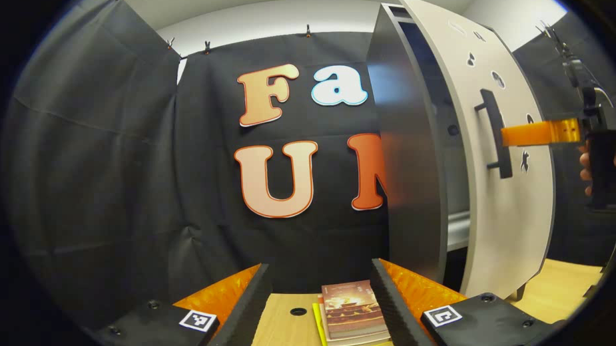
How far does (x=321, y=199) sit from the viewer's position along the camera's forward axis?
718 mm

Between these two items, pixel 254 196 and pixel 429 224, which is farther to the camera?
pixel 254 196

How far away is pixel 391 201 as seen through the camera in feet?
1.895

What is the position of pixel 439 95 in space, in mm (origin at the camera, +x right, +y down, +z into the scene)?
(466, -311, 602)

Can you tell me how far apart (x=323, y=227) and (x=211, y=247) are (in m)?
0.445

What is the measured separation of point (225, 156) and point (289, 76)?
1.480 feet

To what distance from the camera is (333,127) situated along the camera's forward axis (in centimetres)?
73.7

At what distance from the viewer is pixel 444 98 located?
60.0 cm

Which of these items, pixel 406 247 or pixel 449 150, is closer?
pixel 406 247

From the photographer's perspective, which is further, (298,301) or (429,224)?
(298,301)

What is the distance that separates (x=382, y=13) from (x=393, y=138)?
0.395 m

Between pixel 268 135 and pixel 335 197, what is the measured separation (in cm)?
35.1

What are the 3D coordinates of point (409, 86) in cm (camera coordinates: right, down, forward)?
(20.2, -19.6, 35.6)

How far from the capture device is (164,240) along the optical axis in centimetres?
57.9

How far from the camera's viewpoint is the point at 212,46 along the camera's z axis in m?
0.992

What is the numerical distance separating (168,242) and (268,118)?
638 millimetres

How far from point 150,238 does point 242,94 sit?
2.355 ft

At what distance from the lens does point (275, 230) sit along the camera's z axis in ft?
2.427

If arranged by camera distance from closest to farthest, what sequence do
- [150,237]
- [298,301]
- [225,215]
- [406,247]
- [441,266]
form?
[441,266], [406,247], [150,237], [298,301], [225,215]

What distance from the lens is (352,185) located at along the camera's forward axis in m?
0.707

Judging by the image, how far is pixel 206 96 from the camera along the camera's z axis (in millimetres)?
798

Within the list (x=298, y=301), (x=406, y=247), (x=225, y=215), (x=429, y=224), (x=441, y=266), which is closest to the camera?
(x=441, y=266)

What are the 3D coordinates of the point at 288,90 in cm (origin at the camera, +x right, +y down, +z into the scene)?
(-8.2, -37.1, 78.1)
